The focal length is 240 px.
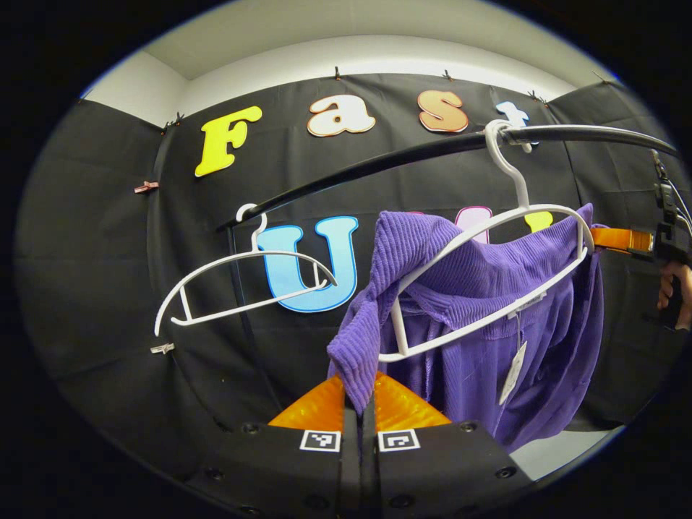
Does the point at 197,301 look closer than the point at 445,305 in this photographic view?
No

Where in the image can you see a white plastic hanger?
[510, 238]

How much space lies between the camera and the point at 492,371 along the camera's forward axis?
0.499 feet

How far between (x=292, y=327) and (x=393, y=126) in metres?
0.830

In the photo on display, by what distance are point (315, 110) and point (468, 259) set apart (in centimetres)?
85.5

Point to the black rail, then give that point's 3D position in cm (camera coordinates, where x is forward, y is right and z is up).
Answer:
[401, 155], at (20.1, 5.3, 11.7)

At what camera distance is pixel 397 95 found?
2.121 ft

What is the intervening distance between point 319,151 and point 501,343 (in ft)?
2.465

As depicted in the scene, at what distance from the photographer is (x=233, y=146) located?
27.34 inches

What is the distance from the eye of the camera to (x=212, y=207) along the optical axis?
69.8 cm

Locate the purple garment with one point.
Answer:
(473, 317)

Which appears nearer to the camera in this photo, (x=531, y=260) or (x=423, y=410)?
(x=423, y=410)

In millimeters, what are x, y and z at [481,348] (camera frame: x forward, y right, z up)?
(157, 113, -84)

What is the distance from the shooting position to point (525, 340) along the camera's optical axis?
6.41 inches

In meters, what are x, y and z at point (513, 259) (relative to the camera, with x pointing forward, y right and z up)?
(0.165, 0.146, 0.000)

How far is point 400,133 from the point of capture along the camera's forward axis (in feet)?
2.157

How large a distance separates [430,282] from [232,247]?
0.426 m

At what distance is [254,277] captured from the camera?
696 millimetres

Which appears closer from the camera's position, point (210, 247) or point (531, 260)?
point (531, 260)

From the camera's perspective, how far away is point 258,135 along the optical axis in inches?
27.24
